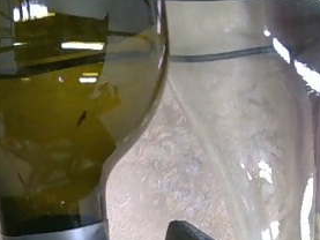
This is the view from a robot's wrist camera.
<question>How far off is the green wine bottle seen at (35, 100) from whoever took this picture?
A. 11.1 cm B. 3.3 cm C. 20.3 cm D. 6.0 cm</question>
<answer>A. 11.1 cm</answer>
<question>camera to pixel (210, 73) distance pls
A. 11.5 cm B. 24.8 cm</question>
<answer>B. 24.8 cm</answer>
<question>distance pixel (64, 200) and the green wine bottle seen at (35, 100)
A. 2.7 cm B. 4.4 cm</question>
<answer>A. 2.7 cm</answer>
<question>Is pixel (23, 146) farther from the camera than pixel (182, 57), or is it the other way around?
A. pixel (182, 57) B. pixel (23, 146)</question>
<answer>A. pixel (182, 57)</answer>
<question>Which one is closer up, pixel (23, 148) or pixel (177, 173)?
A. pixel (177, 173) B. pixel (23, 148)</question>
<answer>B. pixel (23, 148)</answer>
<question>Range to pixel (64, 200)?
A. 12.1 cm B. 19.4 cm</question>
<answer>A. 12.1 cm</answer>
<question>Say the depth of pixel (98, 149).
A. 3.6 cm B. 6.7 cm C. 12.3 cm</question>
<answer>C. 12.3 cm</answer>
